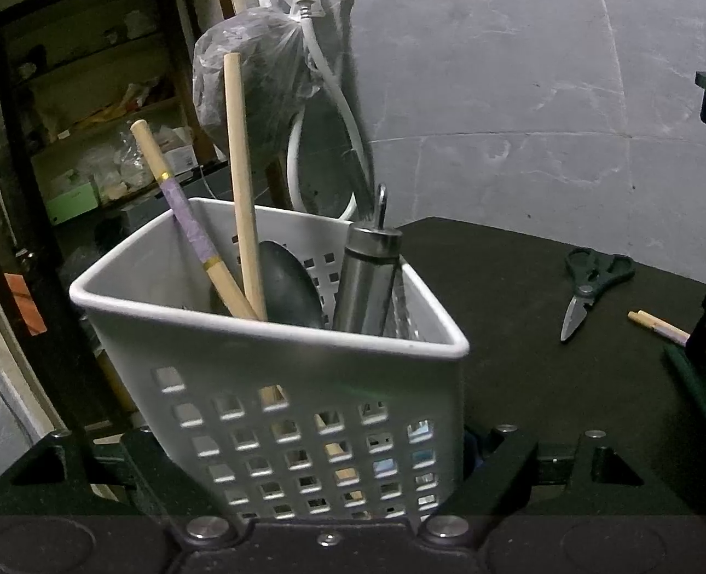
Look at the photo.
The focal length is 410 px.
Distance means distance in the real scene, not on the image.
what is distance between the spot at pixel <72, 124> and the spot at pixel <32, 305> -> Best guess: 91.9 cm.
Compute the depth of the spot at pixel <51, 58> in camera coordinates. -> The depth is 138.5 cm.
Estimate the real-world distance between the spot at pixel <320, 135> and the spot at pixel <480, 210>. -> 36.1 cm or so.
